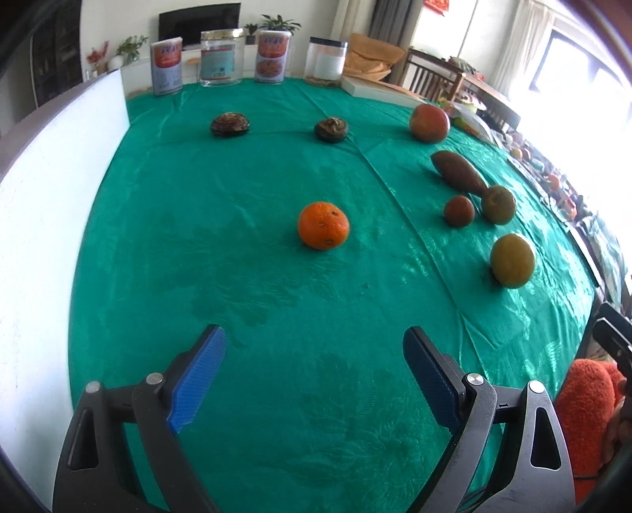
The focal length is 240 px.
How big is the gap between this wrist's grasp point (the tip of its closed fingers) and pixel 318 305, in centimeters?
1.5

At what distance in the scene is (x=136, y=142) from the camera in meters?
0.218

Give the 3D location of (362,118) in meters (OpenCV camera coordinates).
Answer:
(0.078, -0.226, 0.335)

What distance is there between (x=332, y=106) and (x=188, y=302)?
372 mm

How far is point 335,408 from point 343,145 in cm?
26.4

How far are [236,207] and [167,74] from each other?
15.28 inches

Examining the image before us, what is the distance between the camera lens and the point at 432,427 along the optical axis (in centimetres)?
10.5

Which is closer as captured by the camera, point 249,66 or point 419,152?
point 419,152

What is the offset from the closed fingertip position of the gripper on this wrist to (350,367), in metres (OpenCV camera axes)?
(0.021, 0.024, -0.007)

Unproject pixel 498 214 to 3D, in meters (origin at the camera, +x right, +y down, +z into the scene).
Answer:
(0.212, -0.053, 0.216)

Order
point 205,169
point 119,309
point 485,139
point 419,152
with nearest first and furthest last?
point 119,309, point 205,169, point 419,152, point 485,139

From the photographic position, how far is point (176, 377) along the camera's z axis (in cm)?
6.9

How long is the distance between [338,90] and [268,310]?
1.633 feet

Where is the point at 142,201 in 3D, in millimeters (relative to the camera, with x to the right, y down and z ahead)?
(-145, -51, 166)

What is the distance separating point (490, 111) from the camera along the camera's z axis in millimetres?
2071

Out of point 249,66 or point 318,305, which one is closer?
point 318,305

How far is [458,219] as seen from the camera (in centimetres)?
19.9

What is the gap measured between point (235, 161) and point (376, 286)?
17.0 cm

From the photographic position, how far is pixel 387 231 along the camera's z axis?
7.44 inches

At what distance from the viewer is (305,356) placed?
124 mm

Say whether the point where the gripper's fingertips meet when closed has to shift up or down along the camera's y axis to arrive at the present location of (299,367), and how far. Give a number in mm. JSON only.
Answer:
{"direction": "down", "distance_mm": 21}

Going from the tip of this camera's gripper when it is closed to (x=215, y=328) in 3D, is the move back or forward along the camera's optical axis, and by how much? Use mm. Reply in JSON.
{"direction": "back", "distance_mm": 25}

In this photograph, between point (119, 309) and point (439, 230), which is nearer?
point (119, 309)

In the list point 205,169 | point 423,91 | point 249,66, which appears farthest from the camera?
point 423,91

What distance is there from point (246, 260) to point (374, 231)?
0.100 m

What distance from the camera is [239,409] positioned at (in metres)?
0.102

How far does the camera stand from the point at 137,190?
0.173 meters
